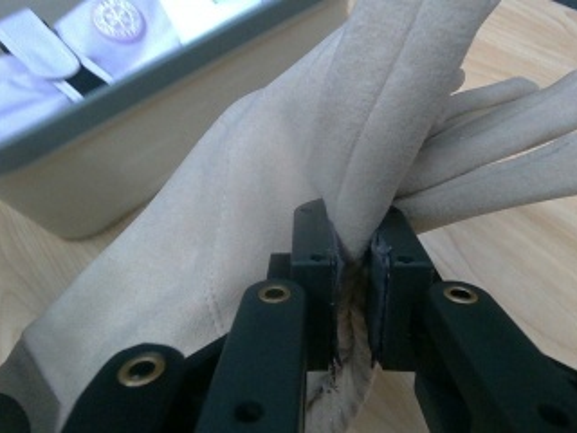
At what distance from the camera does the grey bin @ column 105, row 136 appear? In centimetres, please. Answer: Looks like 20.3 centimetres.
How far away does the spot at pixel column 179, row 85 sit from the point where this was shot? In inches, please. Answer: Roughly 8.3 inches from the viewpoint.
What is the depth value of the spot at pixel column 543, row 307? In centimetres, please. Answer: Looks like 19.3 centimetres.
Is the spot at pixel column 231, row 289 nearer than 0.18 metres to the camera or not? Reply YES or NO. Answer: YES
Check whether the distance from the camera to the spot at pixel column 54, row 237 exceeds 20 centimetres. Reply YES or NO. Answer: YES
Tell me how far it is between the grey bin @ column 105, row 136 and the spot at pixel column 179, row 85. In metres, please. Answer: About 0.046 metres apart.
